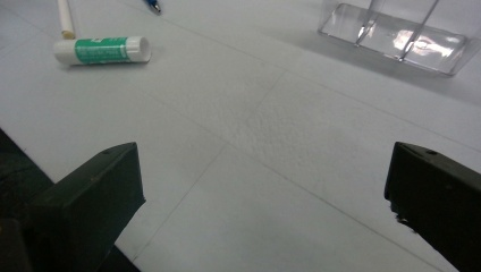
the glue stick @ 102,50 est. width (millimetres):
25
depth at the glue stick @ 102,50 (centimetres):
24.7
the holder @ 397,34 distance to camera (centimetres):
24.1
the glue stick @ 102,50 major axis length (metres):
0.098
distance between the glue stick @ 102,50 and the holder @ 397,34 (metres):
0.294
